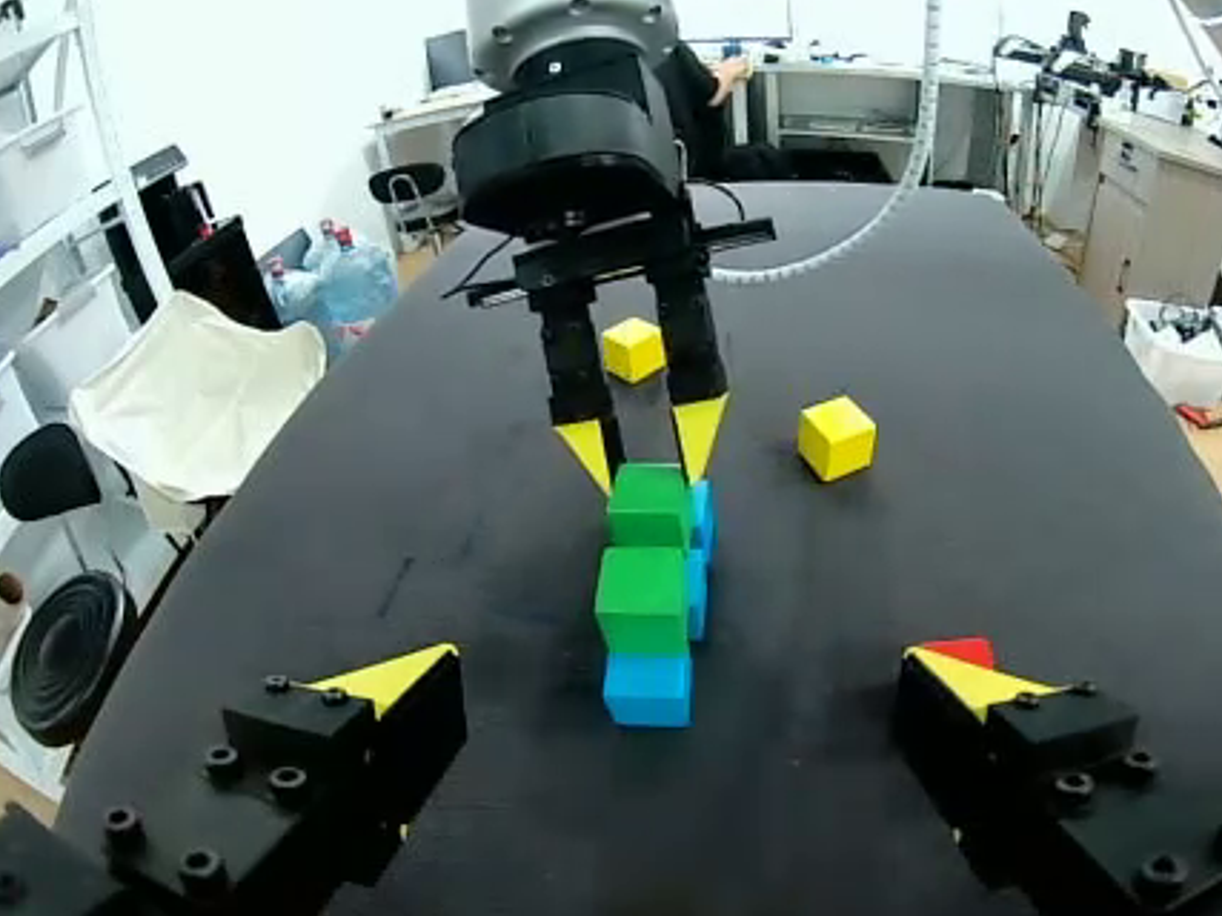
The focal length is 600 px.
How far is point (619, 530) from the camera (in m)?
0.245
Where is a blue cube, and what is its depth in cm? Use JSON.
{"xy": [645, 688], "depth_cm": 21.0}
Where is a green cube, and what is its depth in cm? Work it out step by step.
Location: (639, 608)
Opposite edges: (642, 548), (642, 654)
Size in pixels = 654 − 548 = 106 px
Actual size ≈ 4.0 cm
Depth = focal length × actual size ÷ size in pixels = 600 × 4.0 ÷ 106 = 22.6 cm
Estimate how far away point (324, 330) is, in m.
1.802
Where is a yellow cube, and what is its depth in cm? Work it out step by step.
Location: (837, 439)
Opposite edges: (837, 399), (837, 479)
Size in pixels = 479 − 399 = 80 px
Actual size ≈ 4.4 cm
Depth = focal length × actual size ÷ size in pixels = 600 × 4.4 ÷ 80 = 33.0 cm
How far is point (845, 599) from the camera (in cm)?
26.8
